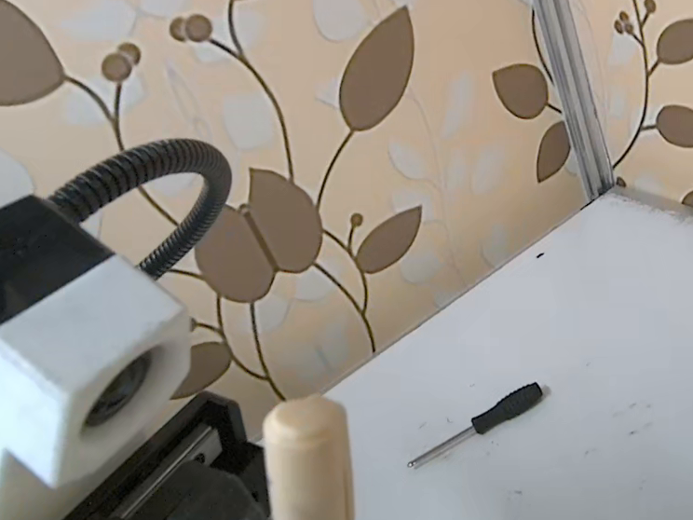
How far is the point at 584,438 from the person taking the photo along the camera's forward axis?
21.27 inches

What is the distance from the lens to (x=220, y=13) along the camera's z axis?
2.253 feet

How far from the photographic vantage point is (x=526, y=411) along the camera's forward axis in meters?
0.597

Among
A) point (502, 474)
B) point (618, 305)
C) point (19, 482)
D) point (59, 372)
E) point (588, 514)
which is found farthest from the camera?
point (618, 305)

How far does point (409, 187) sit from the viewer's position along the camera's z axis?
82.2cm

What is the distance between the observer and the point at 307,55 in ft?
2.393

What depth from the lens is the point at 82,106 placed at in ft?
2.203

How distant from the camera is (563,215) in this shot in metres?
0.923

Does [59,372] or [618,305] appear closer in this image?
[59,372]

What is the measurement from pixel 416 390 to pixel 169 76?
41.7cm

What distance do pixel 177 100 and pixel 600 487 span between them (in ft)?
1.808

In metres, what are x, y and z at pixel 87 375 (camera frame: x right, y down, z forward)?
(-0.045, 0.019, 0.120)

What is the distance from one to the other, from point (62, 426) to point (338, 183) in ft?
2.222

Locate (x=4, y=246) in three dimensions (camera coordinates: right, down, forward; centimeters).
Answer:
(-6.8, -0.3, 13.6)

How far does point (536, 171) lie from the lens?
2.901 feet

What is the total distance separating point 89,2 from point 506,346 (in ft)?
1.793

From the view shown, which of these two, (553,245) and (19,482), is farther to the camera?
(553,245)

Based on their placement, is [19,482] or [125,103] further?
[125,103]

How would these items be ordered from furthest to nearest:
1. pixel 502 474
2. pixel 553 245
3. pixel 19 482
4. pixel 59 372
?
pixel 553 245, pixel 502 474, pixel 19 482, pixel 59 372

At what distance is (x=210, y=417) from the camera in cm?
21.2

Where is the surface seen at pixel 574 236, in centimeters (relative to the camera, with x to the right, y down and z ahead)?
(30.6, -3.0, 79.7)

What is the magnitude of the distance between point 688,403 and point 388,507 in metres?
0.281

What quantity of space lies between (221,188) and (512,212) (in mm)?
720
